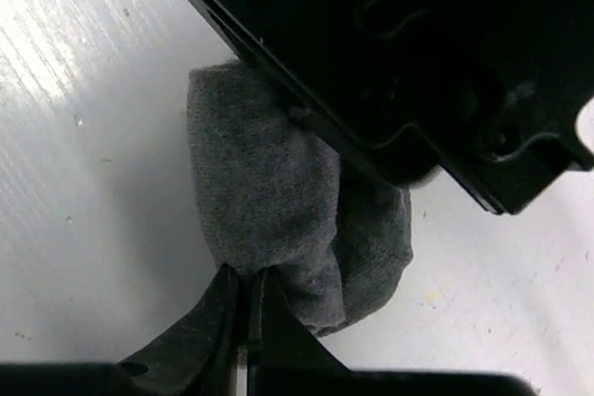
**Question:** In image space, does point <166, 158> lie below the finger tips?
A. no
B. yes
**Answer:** A

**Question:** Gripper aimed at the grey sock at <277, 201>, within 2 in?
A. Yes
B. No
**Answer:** A

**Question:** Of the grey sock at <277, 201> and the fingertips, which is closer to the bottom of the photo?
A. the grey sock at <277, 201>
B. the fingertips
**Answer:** B

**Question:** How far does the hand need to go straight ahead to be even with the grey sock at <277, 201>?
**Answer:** 6 mm

